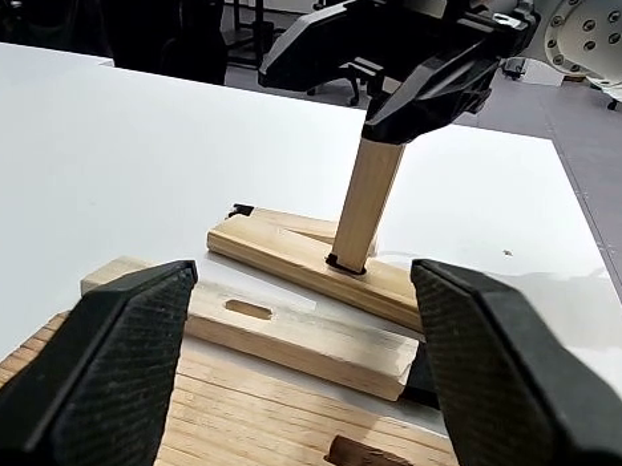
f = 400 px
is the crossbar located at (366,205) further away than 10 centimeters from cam yep
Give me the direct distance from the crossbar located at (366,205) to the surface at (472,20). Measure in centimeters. about 11.4 centimeters
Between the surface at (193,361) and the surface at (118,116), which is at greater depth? the surface at (118,116)
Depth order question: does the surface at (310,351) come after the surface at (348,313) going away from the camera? nope
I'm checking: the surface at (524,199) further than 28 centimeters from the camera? yep
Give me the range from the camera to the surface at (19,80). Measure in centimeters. about 62.0 centimeters
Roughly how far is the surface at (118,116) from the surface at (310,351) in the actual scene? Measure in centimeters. about 46.1 centimeters
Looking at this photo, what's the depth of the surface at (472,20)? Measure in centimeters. about 20.4 centimeters
